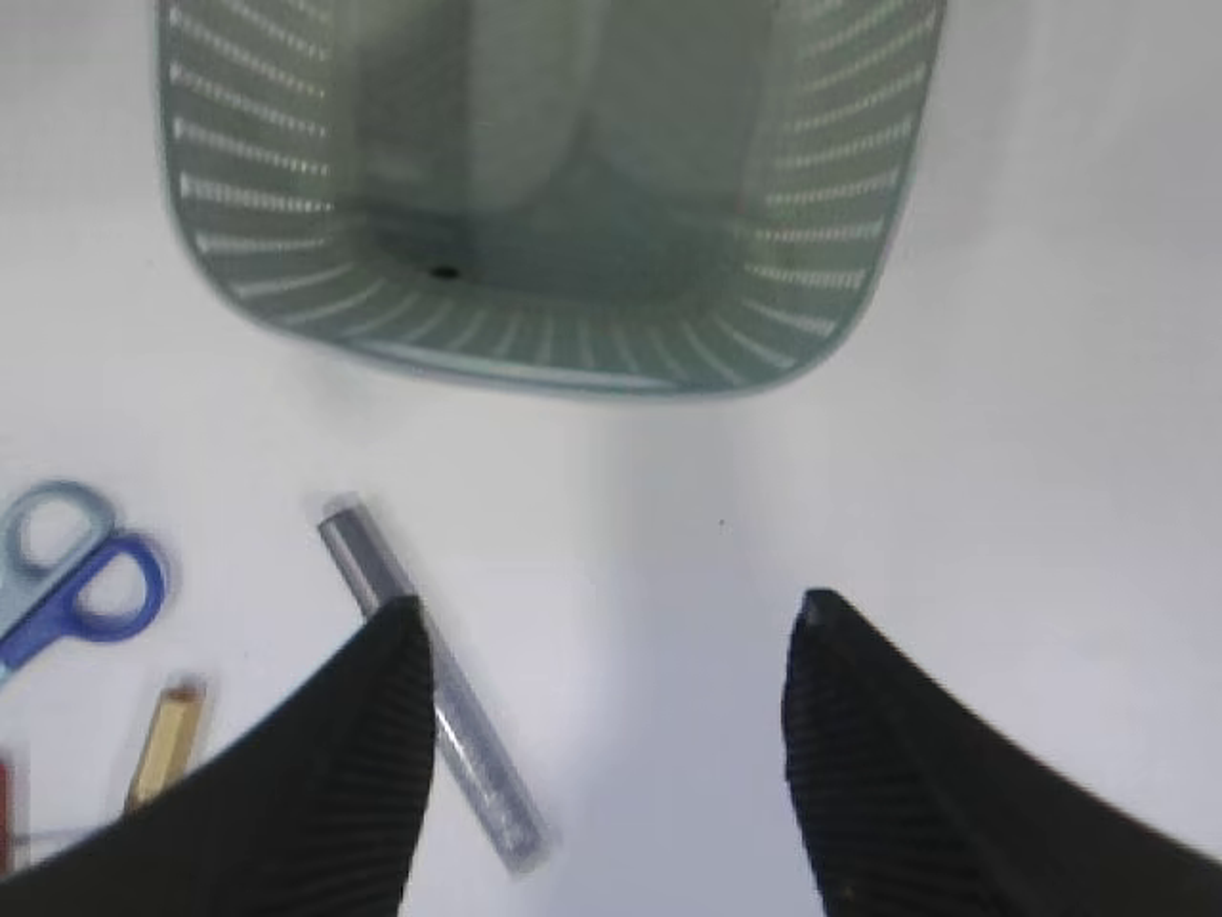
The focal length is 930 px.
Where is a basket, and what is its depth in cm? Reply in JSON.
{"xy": [556, 191], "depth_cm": 28.0}
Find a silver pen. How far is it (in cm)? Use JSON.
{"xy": [466, 734], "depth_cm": 29.0}
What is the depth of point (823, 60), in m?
0.249
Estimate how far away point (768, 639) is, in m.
0.299
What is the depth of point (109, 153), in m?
0.274
